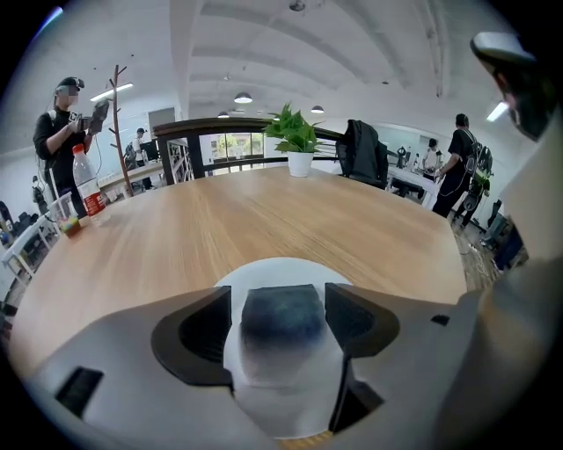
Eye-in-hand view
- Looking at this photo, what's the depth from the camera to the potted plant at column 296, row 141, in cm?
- 43.0cm
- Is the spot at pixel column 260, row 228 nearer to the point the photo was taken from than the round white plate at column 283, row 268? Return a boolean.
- false
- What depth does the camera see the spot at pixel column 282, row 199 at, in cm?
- 32.0cm
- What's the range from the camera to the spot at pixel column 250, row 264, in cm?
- 13.7cm
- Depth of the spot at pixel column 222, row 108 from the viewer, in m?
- 4.366m
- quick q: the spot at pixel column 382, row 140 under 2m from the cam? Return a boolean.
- false
